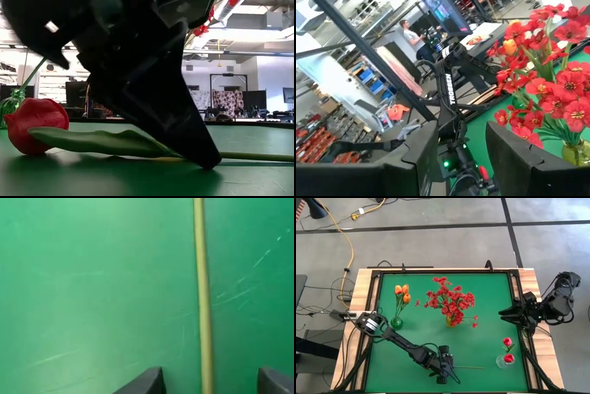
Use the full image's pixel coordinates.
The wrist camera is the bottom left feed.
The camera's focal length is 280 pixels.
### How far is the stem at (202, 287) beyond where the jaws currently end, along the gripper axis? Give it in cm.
1.7 centimeters

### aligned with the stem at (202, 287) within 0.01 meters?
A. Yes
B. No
B.

